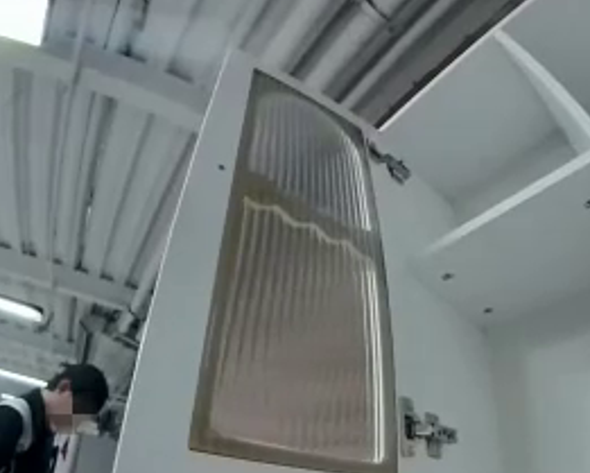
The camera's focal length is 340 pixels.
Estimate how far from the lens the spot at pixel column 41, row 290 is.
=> around 8.7 ft
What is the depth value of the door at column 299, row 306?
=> around 1.0 ft
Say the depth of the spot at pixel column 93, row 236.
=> around 7.6 ft
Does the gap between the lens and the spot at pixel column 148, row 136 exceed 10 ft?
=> no
